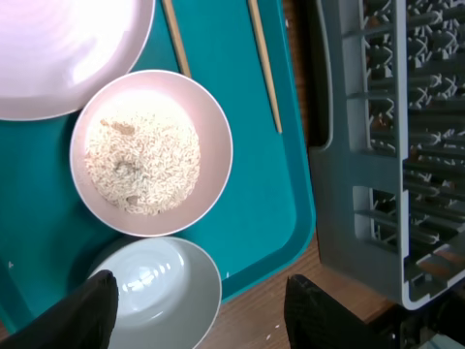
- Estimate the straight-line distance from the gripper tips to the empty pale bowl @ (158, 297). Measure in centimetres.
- approx. 22.3 centimetres
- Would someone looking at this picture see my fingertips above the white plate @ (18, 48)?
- no
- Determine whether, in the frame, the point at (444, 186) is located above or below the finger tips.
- above
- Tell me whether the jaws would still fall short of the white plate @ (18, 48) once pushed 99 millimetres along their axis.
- yes
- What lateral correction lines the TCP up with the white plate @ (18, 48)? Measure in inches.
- 5.0 inches to the left
